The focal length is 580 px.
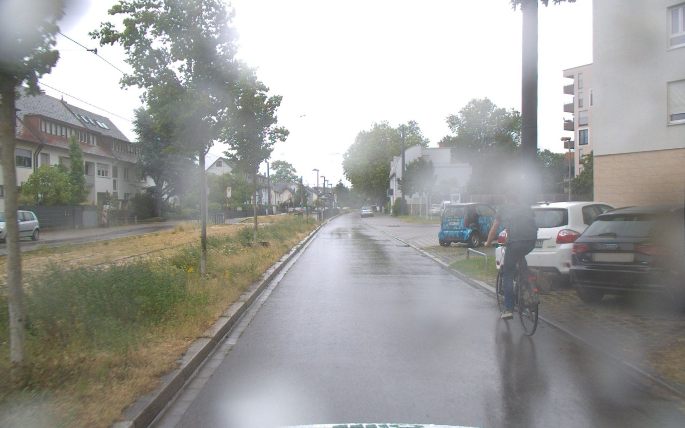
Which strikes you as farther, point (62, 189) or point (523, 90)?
point (62, 189)

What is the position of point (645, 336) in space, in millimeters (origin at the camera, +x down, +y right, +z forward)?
(1420, 3533, 6837)

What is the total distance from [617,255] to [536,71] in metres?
7.99

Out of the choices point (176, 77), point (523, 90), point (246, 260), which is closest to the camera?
point (176, 77)

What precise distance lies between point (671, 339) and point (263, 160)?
43.9 feet

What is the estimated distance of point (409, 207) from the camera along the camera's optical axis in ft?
249

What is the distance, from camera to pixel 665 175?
70.7ft

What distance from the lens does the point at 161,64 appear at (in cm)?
1025

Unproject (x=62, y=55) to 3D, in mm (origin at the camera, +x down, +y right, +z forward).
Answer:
(-1099, -2127, 4288)

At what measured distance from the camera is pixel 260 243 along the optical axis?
686 inches

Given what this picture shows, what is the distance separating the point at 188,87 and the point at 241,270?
3.53m

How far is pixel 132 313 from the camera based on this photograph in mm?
6634

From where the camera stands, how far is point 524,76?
15.0 m

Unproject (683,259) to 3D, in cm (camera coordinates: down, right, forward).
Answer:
(63, 449, 772)

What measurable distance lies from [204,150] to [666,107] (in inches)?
716

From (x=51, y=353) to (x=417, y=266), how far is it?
11.0 meters

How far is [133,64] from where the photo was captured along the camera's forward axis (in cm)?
1030

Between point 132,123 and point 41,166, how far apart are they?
16.7 m

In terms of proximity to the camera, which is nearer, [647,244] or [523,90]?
[647,244]

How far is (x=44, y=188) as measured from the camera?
39.1 meters

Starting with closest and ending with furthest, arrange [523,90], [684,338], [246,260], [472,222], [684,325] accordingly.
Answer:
[684,338] < [684,325] < [246,260] < [523,90] < [472,222]

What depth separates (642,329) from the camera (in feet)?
23.2

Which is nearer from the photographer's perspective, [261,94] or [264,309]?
[264,309]
